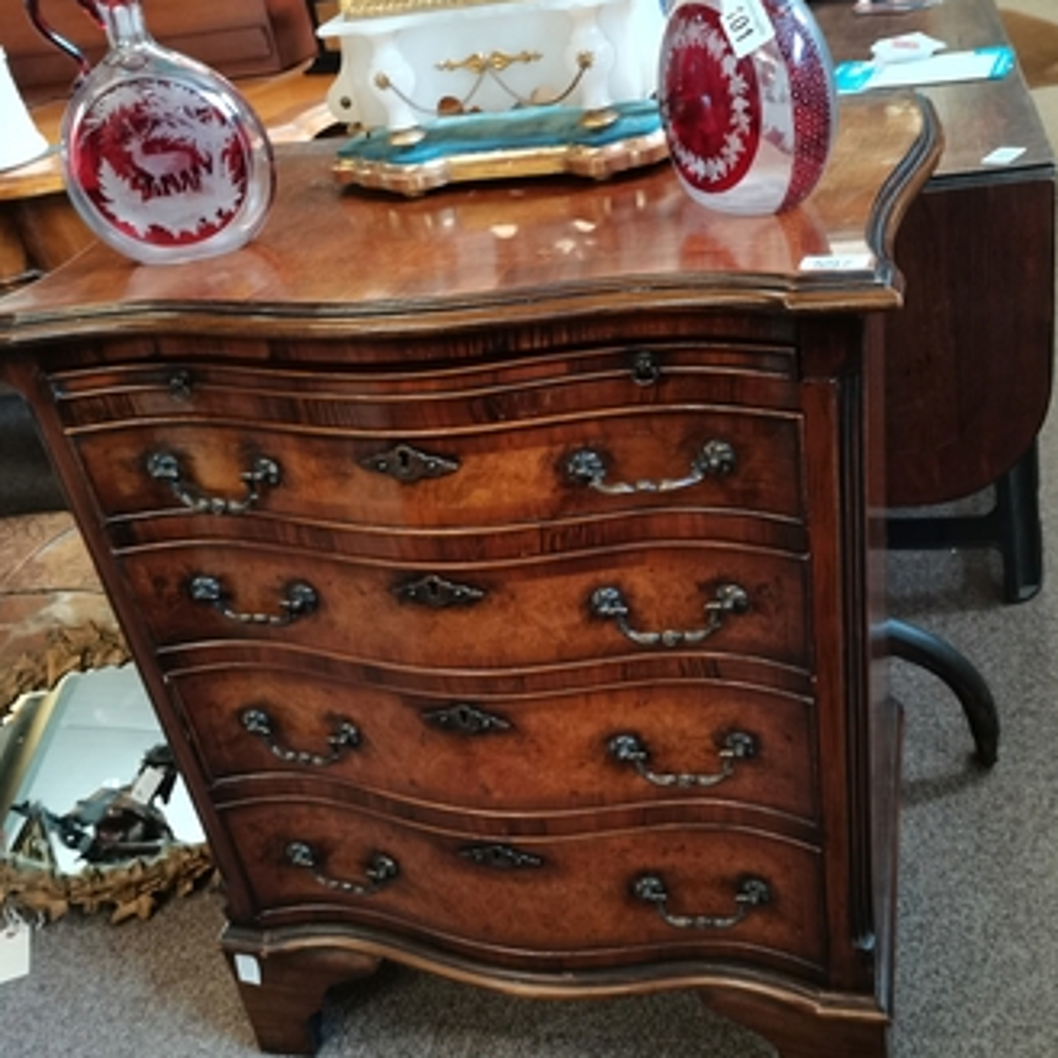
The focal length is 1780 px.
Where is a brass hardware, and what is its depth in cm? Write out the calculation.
Location: (702, 467)
Edges: (567, 474), (738, 461)
Apparent size = sqrt((738 - 567)**2 + (474 - 461)**2) = 171 px
Actual size ~ 11.2 cm
Depth = focal length * actual size / apparent size = 1780 * 11.2 / 171 = 116.6 cm
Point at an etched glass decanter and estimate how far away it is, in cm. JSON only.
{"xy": [744, 59], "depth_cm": 109.3}
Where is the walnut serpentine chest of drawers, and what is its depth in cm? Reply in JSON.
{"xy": [512, 586], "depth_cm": 122.6}
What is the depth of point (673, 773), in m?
1.298
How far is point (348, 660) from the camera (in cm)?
131.1
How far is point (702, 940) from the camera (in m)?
1.385
